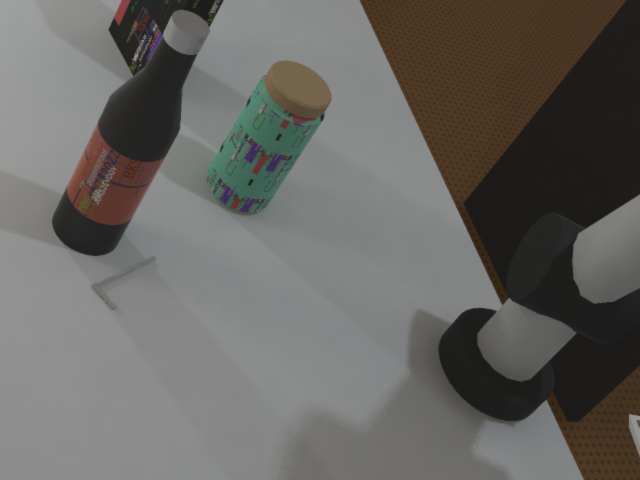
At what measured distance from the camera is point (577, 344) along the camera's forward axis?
100.83 inches

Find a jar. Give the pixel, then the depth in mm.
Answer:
[268, 136], 1022 mm

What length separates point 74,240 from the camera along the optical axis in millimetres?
948

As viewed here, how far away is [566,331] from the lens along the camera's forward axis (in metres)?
1.014

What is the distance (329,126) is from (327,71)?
0.340ft

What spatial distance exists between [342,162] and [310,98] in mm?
221

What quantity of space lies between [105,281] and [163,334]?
0.065 meters

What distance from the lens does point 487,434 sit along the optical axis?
104.5 centimetres

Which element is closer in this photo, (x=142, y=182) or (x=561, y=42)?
(x=142, y=182)

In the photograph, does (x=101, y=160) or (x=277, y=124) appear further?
(x=277, y=124)

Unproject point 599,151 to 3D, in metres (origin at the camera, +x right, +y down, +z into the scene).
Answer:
(0.629, -0.199, 2.566)

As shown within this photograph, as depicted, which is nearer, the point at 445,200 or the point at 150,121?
the point at 150,121

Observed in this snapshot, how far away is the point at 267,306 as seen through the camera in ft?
3.348

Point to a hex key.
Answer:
(117,276)

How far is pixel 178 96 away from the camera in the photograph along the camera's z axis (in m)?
0.871

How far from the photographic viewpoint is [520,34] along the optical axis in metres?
3.816

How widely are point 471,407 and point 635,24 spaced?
1.679 meters

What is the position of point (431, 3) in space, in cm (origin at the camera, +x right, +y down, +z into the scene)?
(35.7, -75.8, 365.5)

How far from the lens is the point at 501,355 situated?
3.433ft
